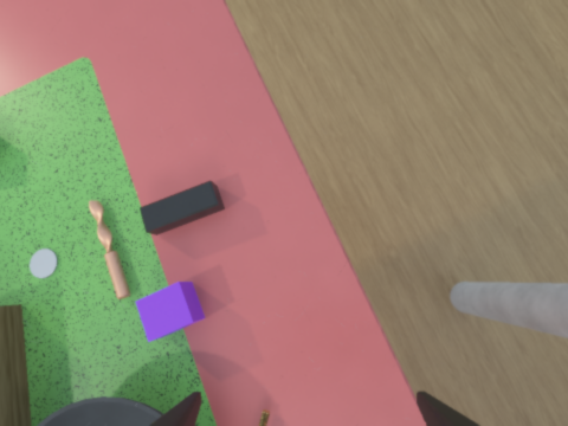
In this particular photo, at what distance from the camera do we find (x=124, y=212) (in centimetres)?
31.1

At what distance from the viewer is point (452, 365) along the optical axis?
3.284 feet

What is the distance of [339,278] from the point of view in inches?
10.91

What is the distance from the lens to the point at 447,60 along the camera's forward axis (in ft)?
3.846

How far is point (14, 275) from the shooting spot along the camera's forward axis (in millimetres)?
313

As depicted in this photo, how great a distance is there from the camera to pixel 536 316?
0.605 m

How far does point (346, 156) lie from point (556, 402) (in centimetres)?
90.7

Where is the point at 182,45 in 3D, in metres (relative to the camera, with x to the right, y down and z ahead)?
(-0.097, -0.160, 0.336)

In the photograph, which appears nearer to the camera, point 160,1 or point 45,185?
point 45,185

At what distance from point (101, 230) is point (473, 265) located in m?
1.045

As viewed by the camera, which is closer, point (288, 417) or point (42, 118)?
point (288, 417)

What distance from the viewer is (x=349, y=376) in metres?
0.263

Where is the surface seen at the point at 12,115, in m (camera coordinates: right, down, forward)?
(-0.266, -0.095, 0.345)

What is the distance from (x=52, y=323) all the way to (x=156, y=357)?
98mm

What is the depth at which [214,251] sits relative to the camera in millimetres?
294

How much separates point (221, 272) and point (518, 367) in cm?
105.9

